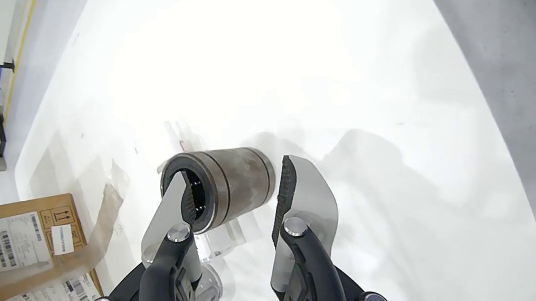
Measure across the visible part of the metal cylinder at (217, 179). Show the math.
True size ≈ 4.8 cm
Edge pixels: (204, 151), (234, 217)
Size in pixels = √((234 - 204)² + (217 - 151)²) = 72 px
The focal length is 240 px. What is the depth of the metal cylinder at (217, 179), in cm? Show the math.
Depth = focal length × true size / size in pixels = 240 × 4.8 / 72 = 16.0 cm
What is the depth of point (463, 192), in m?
0.122
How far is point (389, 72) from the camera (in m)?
0.135
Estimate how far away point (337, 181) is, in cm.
16.2
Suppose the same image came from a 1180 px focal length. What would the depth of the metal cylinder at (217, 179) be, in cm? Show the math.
Depth = focal length × true size / size in pixels = 1180 × 4.8 / 72 = 78.7 cm
